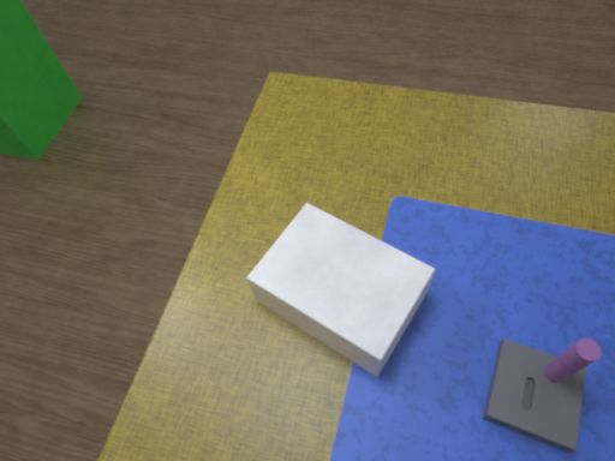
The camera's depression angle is 58°.
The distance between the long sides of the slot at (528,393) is 0.7 centimetres.
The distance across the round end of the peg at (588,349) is 1.5 centimetres.
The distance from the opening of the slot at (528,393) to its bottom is 0.5 centimetres.
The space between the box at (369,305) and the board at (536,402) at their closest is 7.1 centimetres.
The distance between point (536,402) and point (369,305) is 14.2 centimetres.
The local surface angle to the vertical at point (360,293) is 90°.
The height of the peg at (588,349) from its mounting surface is 6.0 centimetres.
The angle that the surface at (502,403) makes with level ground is 0°.
